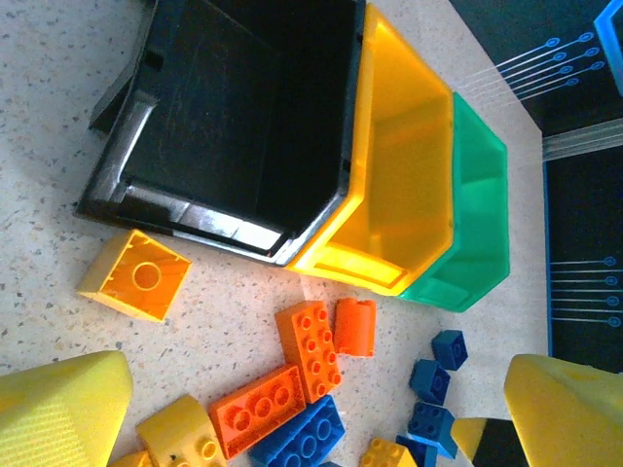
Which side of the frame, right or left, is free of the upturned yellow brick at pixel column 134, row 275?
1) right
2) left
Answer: 1) right
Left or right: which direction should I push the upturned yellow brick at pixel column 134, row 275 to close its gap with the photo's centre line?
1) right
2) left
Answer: 1) right
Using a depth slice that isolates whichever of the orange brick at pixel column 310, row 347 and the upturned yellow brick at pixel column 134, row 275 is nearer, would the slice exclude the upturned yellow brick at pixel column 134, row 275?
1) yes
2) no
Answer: 2) no
